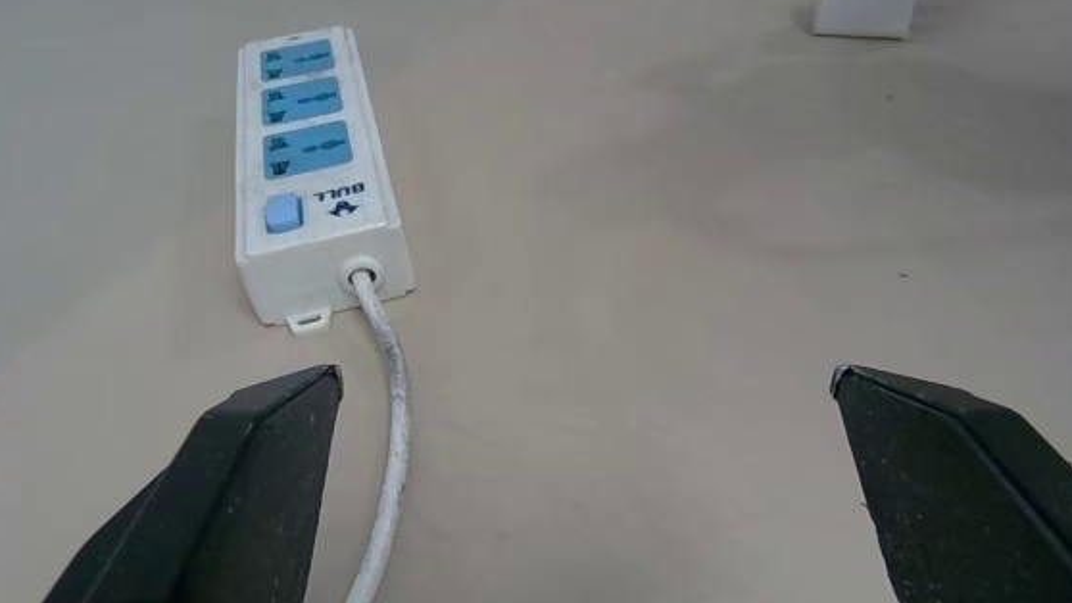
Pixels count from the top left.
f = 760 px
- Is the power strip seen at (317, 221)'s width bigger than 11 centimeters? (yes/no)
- No
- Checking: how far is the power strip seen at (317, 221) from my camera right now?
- It's roughly 245 millimeters from the lens.
